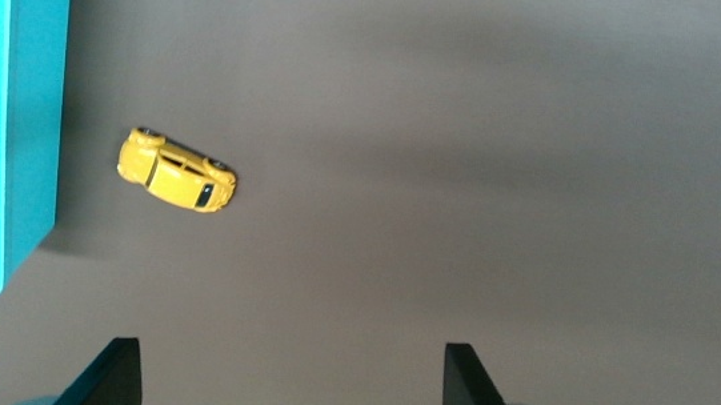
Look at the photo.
Prompt: From the camera's view, which way should the gripper move to get away from the yellow beetle car: left or right?
Response: Right

Prompt: Suppose you trimmed away the left half of the picture. Would most of the yellow beetle car remain?
Response: No

